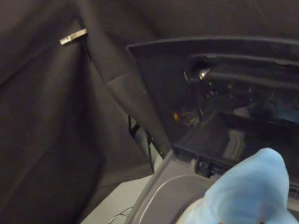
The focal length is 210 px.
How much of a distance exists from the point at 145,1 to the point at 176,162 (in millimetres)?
524

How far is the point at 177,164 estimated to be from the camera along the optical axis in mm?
361

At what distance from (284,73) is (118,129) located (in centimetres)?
103.5

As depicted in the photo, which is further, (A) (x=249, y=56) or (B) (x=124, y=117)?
(B) (x=124, y=117)

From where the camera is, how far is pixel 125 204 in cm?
122.7

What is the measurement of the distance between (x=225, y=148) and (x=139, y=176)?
3.879 feet

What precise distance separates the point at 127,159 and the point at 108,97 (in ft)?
1.664

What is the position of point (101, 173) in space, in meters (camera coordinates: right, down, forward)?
(-0.325, 0.402, 1.247)

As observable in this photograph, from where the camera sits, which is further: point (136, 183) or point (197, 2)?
point (136, 183)

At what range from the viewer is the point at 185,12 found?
51.0 cm

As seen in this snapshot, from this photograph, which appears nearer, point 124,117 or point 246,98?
point 246,98

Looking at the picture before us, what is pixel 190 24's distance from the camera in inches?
20.73

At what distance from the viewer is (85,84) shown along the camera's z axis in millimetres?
886

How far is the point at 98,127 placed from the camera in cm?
105.4

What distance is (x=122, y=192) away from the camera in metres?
1.312

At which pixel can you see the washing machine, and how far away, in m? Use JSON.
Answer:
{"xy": [153, 214], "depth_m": 0.329}

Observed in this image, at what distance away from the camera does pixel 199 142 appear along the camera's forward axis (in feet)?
0.985

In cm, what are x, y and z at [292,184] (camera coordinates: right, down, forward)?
(18.5, 11.2, 21.9)
